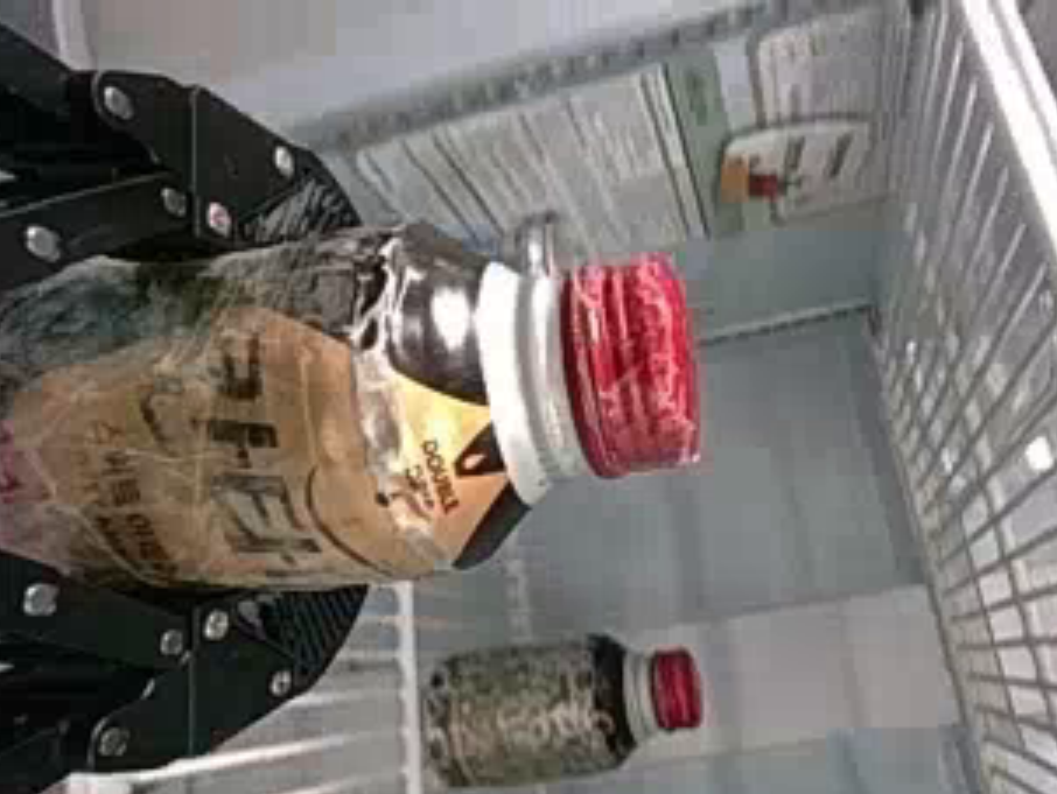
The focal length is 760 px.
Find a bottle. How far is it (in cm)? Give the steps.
Pixel: (540, 711)
Endpoints: (425, 727), (699, 691)
Size in the image = √((699 - 425)² + (727 - 691)²) = 276 px
Real size ≈ 13.0 cm
Depth = focal length · real size / size in the image = 760 · 13.0 / 276 = 35.8 cm
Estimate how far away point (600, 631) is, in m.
0.532
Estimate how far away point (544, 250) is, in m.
0.262
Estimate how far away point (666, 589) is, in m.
0.532
